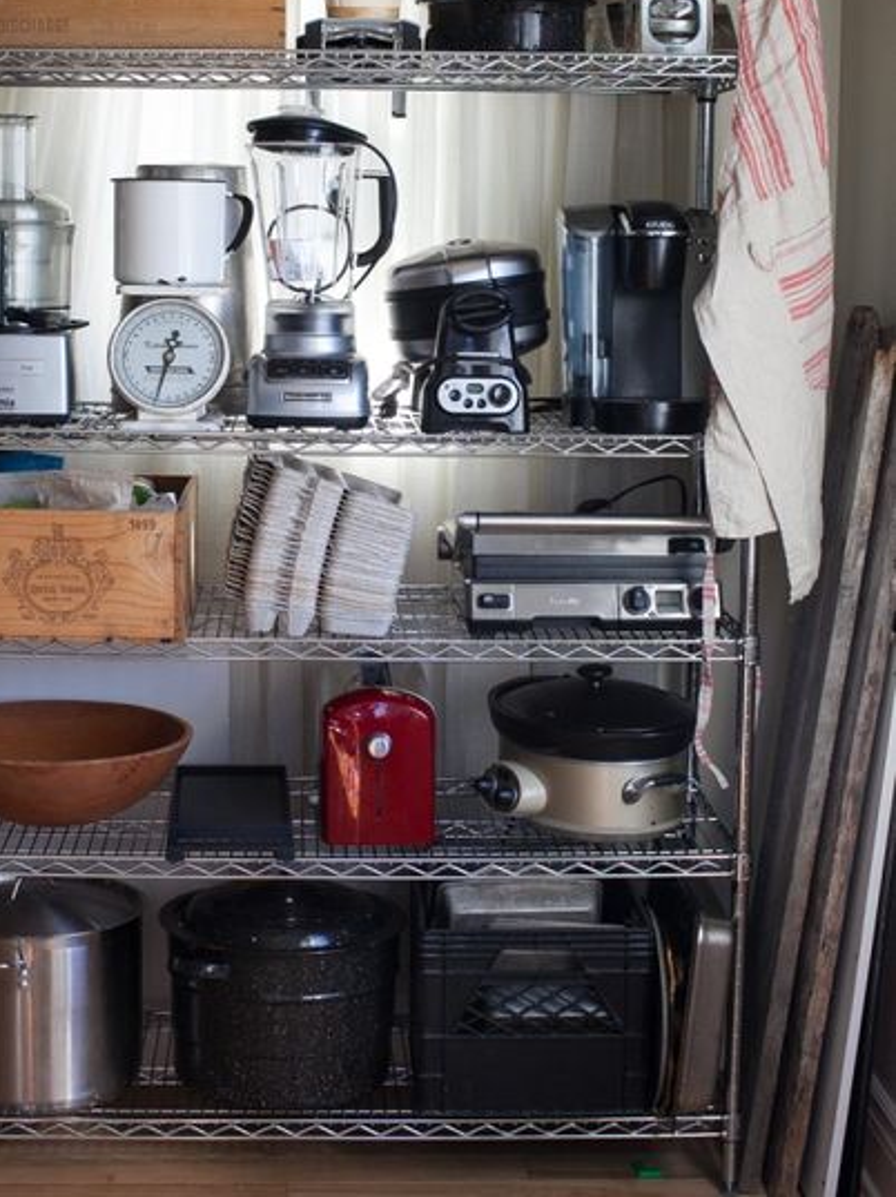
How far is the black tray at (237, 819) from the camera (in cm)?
323.6
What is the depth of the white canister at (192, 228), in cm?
311.5
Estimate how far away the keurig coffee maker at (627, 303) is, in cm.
312.1
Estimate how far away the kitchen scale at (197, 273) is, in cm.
310.9
